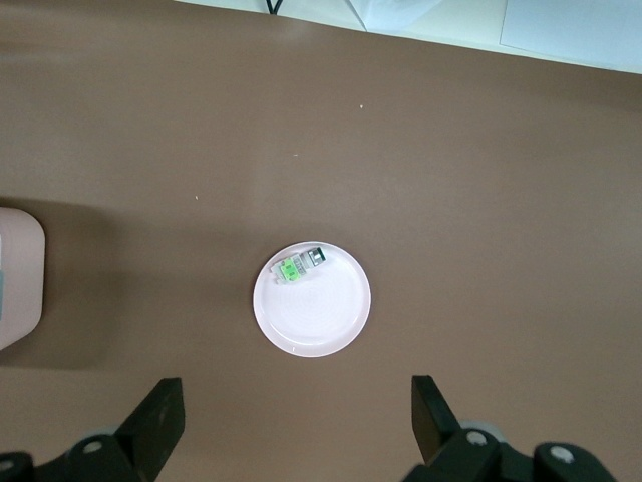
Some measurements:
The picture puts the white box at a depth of 50.3 centimeters.
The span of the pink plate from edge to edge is 18.5 centimeters.
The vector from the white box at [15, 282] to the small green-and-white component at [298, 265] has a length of 37.6 centimeters.
